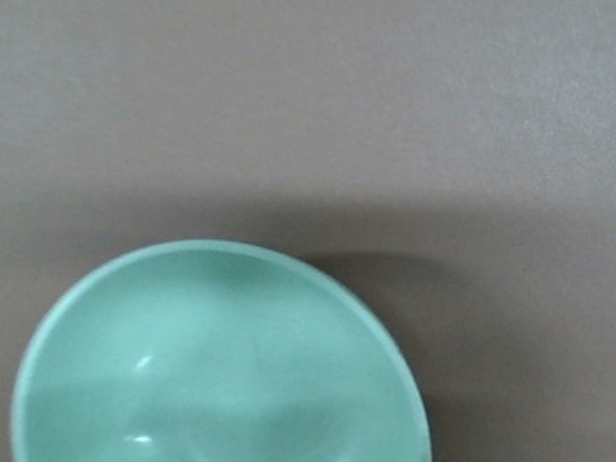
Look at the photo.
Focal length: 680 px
Camera-to-point at (x=245, y=382) range? Report lengths in centimetres. Format: JSON
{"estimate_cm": 26.2}
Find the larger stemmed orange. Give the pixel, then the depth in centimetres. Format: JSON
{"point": null, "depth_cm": null}
Where in the image can you see a green bowl? Format: JSON
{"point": [223, 433]}
